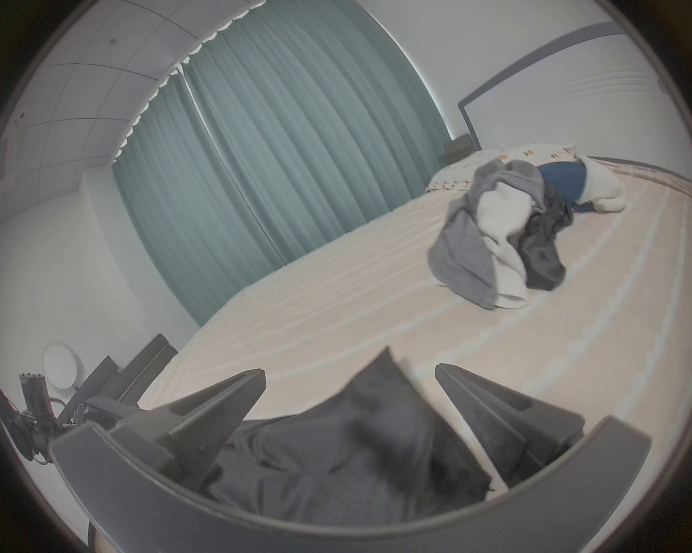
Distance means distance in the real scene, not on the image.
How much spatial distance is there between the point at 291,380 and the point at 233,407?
22.9 centimetres

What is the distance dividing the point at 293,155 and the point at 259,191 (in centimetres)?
40.1

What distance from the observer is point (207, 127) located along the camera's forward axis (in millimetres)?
1119

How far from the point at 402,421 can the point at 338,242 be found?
3.198 ft

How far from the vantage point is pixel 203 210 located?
1.445 m

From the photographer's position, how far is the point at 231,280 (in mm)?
1740

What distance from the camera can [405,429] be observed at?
117 mm

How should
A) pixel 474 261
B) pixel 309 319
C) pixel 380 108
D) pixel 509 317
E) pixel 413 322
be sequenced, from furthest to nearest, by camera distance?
1. pixel 380 108
2. pixel 309 319
3. pixel 413 322
4. pixel 474 261
5. pixel 509 317

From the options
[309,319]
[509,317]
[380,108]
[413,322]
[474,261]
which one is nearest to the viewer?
[509,317]

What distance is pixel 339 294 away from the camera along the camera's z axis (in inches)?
17.38

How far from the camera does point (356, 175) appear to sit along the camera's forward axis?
130.7 cm

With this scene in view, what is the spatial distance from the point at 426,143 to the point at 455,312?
5.096 ft

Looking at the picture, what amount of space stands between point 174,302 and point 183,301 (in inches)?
4.95

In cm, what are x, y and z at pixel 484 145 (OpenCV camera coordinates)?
(83.3, -78.6, 80.6)

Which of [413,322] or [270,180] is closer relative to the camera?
[413,322]

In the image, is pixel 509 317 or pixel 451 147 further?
pixel 451 147

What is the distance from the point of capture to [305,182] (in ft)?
4.407

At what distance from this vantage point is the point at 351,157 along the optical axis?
125.1 cm

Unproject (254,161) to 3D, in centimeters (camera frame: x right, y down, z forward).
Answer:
(-73.3, -93.2, 127.3)

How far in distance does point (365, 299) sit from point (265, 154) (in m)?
1.507

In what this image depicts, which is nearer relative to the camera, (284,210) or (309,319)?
(309,319)

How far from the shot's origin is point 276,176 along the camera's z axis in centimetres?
132.8

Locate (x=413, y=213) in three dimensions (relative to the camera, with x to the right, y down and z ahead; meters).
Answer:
(0.300, -0.280, 0.768)
